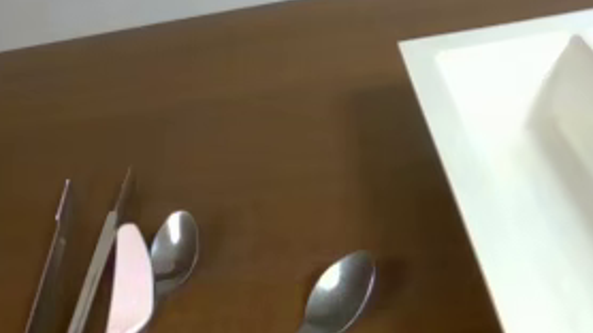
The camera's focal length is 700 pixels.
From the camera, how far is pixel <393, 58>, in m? 0.505 m.
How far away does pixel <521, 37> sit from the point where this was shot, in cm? 39.6 cm.
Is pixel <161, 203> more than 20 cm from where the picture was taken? Yes.
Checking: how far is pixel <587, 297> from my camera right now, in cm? 31.1 cm.
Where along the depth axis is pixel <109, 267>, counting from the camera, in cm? 36.7 cm.
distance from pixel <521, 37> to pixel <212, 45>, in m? 0.262 m.
